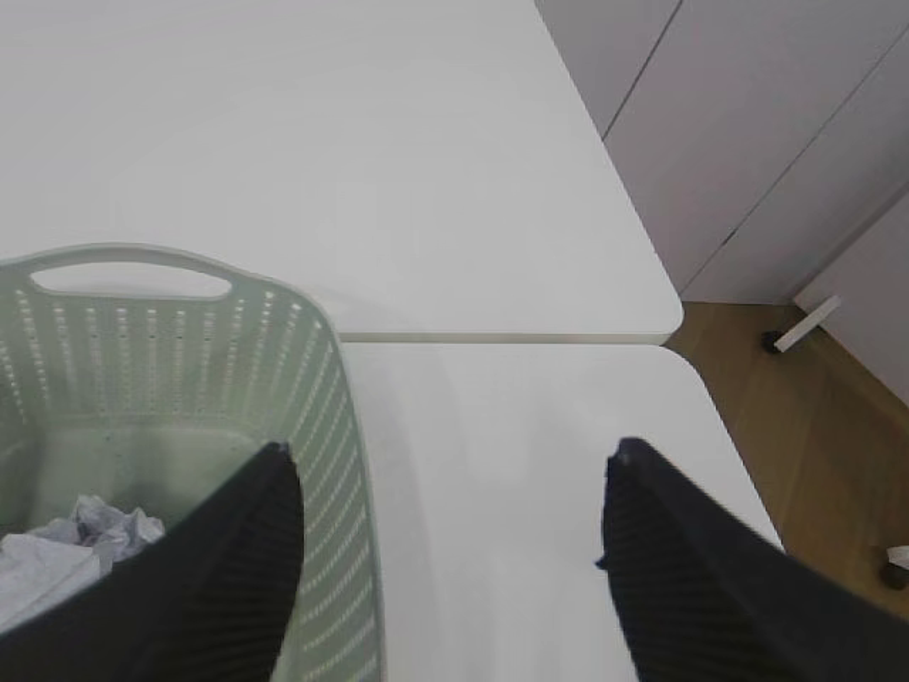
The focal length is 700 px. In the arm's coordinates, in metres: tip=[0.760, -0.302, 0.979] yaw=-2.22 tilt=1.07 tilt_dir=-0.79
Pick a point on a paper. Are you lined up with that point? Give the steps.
Paper: at (71, 546)
Going straight down, the gripper lands at: (336, 640)
Gap right in the image ≈ -0.086 m
Gap up in the image ≈ 0.024 m
Image right, in the arm's axes = (cos(yaw), sin(yaw)) = (cos(-2.22), sin(-2.22)) = (-0.605, -0.797)
Image up, in the arm's axes = (-sin(yaw), cos(yaw)) = (0.797, -0.605)
Move = gap right · image right + gap up · image up = -0.086 · (-0.605, -0.797) + 0.024 · (0.797, -0.605) = (0.071, 0.054) m
Target = tip + move = (0.760, -0.302) + (0.071, 0.054) = (0.831, -0.248) m
Distance to move = √(0.071² + 0.054²) = 0.089 m
Lined up (within 0.02 m)? 0.089 ≥ 0.02, so no
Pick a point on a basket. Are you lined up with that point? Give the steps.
Basket: at (320, 428)
Going straight down, the gripper lands at: (336, 640)
Gap right in the image ≈ -0.012 m
Gap up in the image ≈ 0.080 m
Image right, in the arm's axes = (cos(yaw), sin(yaw)) = (cos(-2.22), sin(-2.22)) = (-0.605, -0.797)
Image up, in the arm's axes = (-sin(yaw), cos(yaw)) = (0.797, -0.605)
Move = gap right · image right + gap up · image up = -0.012 · (-0.605, -0.797) + 0.080 · (0.797, -0.605) = (0.071, -0.039) m
Target = tip + move = (0.760, -0.302) + (0.071, -0.039) = (0.831, -0.341) m
Distance to move = √(0.071² + (-0.039)²) = 0.081 m
Lined up (within 0.02 m)? 0.081 ≥ 0.02, so no
